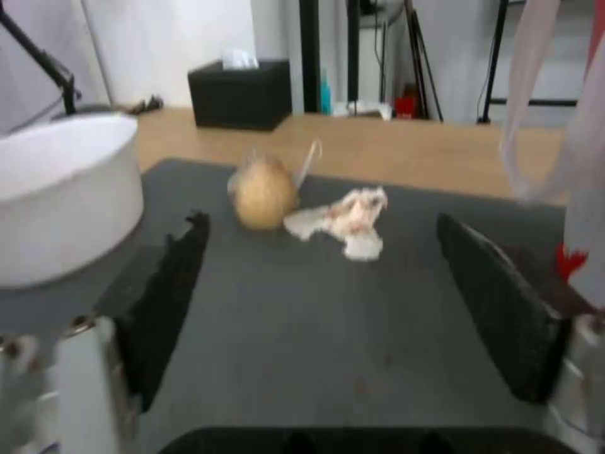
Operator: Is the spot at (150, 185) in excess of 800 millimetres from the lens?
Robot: no
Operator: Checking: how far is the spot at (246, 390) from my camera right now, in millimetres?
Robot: about 247 millimetres
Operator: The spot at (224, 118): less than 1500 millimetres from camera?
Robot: yes
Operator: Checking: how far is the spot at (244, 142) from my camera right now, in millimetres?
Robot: about 640 millimetres
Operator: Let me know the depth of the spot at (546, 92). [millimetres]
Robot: about 2381 millimetres
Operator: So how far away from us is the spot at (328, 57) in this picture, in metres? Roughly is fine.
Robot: about 1.25 metres
